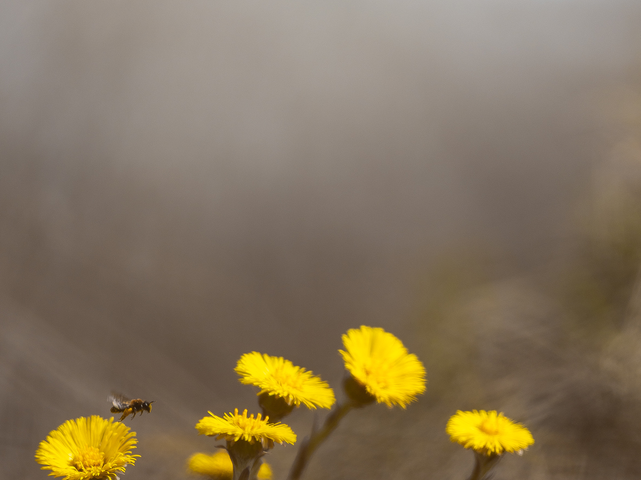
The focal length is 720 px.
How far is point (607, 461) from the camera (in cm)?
25.6
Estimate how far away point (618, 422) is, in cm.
26.4
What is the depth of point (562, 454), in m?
0.26
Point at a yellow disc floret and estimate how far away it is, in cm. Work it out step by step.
Location: (88, 448)
Opposite edges: (37, 455), (136, 443)
Apparent size = sqrt((136 - 37)^2 + (455 - 443)^2) = 100 px
Real size: about 2.5 cm
Depth = focal length * real size / apparent size = 720 * 2.5 / 100 = 18.0 cm
